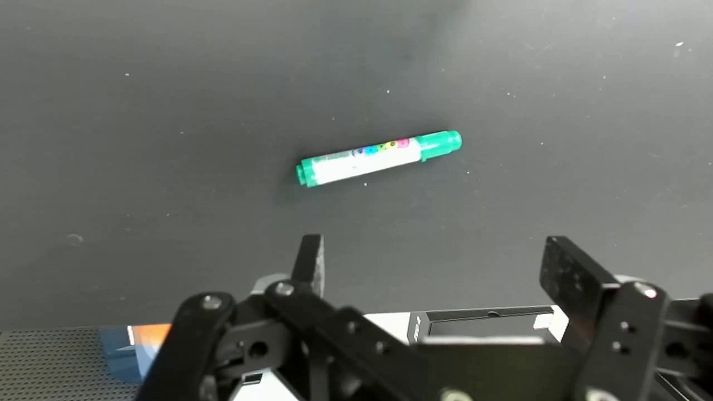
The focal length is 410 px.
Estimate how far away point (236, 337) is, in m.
0.109
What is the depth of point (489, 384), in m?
0.083
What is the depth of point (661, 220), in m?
0.400
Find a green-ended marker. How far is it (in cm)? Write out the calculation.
Pixel: (325, 169)
Edges: (297, 175), (460, 138)
Apparent span = √((460 - 297)² + (175 - 138)²) = 167 px
Real span ≈ 12.3 cm
Depth = focal length × real span / apparent span = 410 × 12.3 / 167 = 30.2 cm
